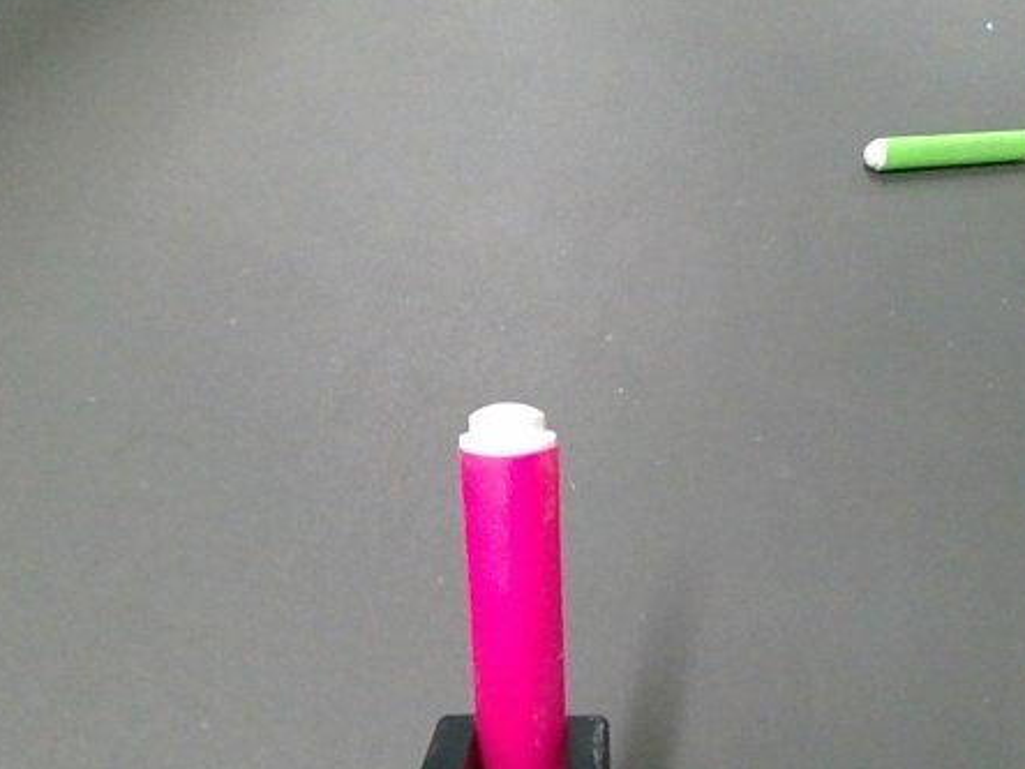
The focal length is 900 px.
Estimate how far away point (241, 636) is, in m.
0.283
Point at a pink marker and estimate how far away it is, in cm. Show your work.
Position in the image: (515, 691)
Endpoints: (473, 693), (563, 690)
Size in the image = √((563 − 473)² + (693 − 690)²) = 90 px
Real size ≈ 1.5 cm
Depth = focal length × real size / size in the image = 900 × 1.5 / 90 = 15.0 cm
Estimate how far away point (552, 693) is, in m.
0.147
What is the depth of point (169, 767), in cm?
25.8
